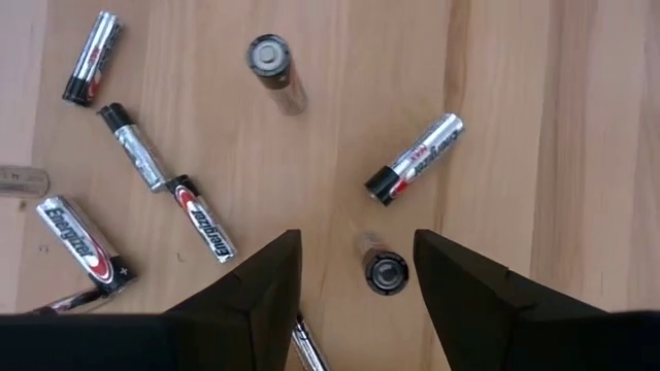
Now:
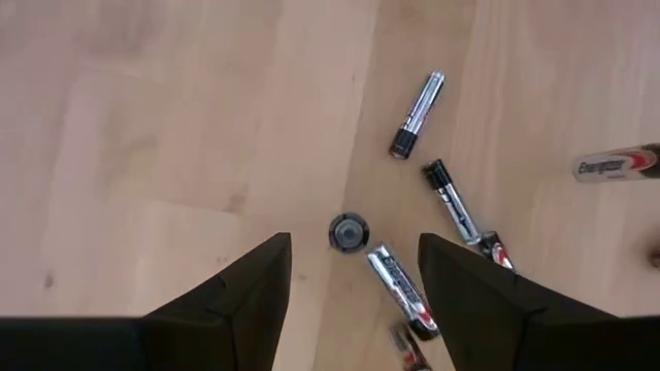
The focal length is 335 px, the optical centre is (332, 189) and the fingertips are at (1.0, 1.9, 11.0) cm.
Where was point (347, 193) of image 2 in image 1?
[35, 149]
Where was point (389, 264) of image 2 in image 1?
[55, 216]
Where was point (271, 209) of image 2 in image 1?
out of view
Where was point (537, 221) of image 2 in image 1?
[239, 160]
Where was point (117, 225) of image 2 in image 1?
out of view
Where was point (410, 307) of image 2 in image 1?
[78, 260]
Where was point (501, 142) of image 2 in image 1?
[195, 81]
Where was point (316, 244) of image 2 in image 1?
out of view
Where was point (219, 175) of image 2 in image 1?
out of view
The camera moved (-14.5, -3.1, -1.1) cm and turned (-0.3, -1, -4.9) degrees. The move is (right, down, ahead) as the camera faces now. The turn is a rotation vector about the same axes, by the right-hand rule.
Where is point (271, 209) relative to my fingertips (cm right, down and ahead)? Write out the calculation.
Match in image 1: out of view, so can't triangulate
Estimated depth ≈ 15.2 cm
Right of the camera = (x - centre x) * depth / focal length = (271 - 332) * 15.2 / 335 = -2.8 cm
Down from the camera = (y - centre y) * depth / focal length = (209 - 189) * 15.2 / 335 = 0.9 cm
Offset = (right, down, depth) - fingertips = (-2.8, 0.9, 15.2) - (1.0, 1.9, 11.0) = (-3.8, -1.0, 4.2) cm
Would closing now pinch that exact spot? no
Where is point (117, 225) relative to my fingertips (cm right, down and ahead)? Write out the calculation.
Match in image 1: out of view, so can't triangulate
Estimated depth ≈ 15.0 cm
Right of the camera ≈ -9.8 cm
Down from the camera ≈ 1.6 cm
Offset = (right, down, depth) - fingertips = (-9.8, 1.6, 15.0) - (1.0, 1.9, 11.0) = (-10.8, -0.3, 4.0) cm
Would closing now pinch that exact spot? no
